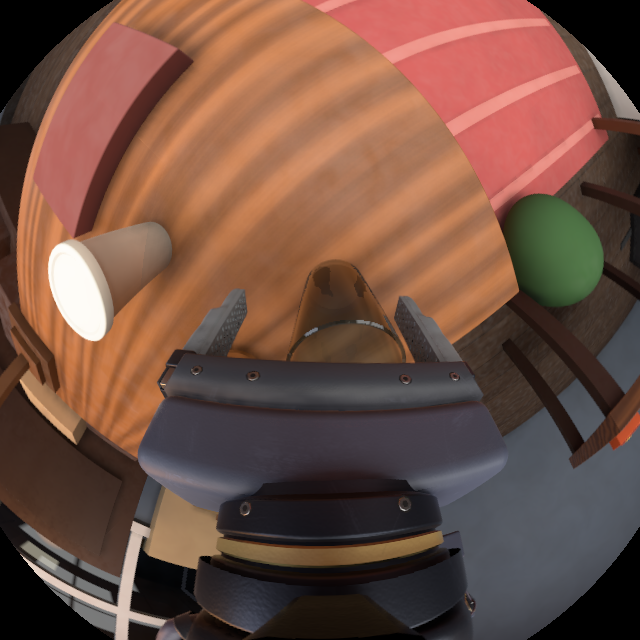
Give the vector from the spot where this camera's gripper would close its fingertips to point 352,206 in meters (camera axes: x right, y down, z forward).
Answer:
(0.023, -0.074, -0.006)

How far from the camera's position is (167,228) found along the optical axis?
160 mm

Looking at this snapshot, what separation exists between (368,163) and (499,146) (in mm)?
854

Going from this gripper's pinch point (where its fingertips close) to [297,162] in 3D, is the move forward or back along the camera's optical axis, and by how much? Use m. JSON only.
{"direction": "back", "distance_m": 0.024}

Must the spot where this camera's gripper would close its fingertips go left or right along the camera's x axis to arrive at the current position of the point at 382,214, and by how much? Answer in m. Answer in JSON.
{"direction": "right", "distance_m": 0.047}

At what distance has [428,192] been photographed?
148 mm

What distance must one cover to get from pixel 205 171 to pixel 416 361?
0.204 meters

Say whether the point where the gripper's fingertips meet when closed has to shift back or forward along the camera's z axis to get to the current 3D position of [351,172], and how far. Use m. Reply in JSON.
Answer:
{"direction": "back", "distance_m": 0.020}

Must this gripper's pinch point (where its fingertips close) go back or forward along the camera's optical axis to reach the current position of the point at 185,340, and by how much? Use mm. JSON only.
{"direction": "forward", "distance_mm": 62}

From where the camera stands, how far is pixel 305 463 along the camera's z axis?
4.6cm

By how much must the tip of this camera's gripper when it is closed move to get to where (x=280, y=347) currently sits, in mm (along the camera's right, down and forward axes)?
(-42, 40, 66)

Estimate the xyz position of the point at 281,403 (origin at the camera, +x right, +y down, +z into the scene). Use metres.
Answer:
(-0.011, 0.024, 0.062)

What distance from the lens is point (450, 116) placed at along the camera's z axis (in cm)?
44.4

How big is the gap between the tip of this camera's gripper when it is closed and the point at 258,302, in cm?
6.9

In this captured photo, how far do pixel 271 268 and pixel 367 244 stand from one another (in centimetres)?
8.1

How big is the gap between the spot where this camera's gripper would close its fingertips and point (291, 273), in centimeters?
4.4

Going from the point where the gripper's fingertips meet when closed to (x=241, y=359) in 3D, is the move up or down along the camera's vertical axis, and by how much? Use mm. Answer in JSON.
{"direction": "down", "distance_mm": 26}

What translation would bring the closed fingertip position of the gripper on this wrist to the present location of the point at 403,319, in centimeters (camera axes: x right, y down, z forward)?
(5.5, 1.1, -1.4)

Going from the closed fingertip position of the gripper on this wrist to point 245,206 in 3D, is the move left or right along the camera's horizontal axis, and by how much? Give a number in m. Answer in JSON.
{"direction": "left", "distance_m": 0.059}

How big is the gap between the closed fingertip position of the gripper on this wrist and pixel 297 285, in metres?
0.041
